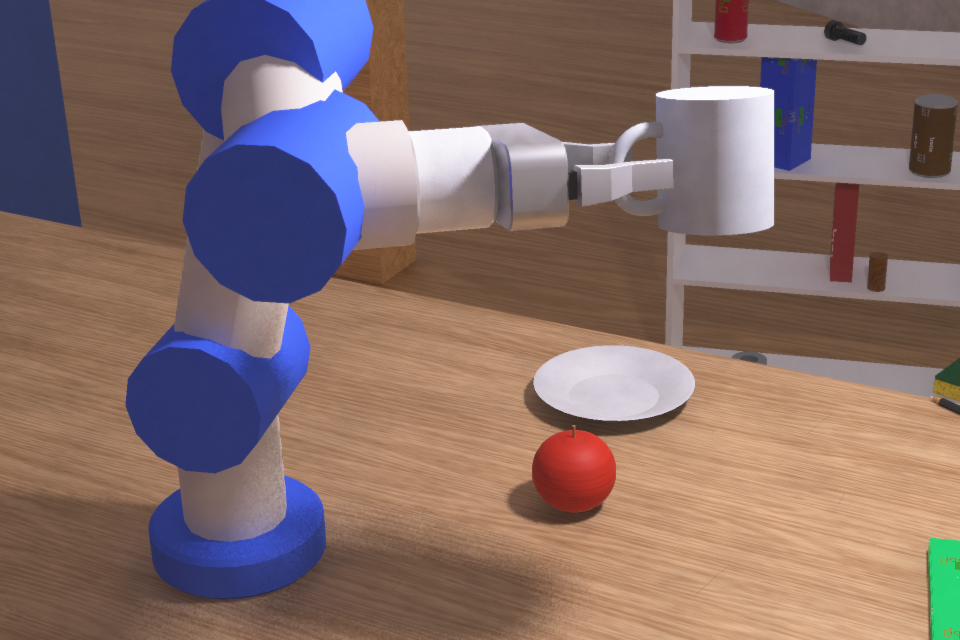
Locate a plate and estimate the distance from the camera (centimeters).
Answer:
[614, 383], 148.5 centimeters

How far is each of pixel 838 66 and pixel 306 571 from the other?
11.949 ft

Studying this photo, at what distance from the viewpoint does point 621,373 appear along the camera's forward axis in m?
1.501

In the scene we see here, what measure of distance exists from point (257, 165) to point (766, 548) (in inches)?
20.96

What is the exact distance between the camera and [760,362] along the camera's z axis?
114.03 inches

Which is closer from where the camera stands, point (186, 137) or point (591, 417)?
point (591, 417)

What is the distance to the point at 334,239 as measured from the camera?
94.9cm

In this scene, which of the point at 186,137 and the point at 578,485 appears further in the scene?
the point at 186,137

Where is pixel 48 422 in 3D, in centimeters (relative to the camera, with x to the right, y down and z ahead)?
(-38.6, 9.2, 145.8)

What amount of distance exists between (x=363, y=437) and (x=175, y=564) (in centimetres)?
26.0

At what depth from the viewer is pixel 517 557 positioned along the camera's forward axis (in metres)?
1.244

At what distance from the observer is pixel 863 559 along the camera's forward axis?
1.228 metres

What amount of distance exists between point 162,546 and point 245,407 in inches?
5.91

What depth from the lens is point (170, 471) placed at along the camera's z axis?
1374 mm

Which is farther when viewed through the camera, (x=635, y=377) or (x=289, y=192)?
(x=635, y=377)

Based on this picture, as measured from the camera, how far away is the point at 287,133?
95.2 cm

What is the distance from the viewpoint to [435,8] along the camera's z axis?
206.90 inches

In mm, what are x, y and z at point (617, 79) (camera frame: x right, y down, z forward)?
(381, -667, 4517)
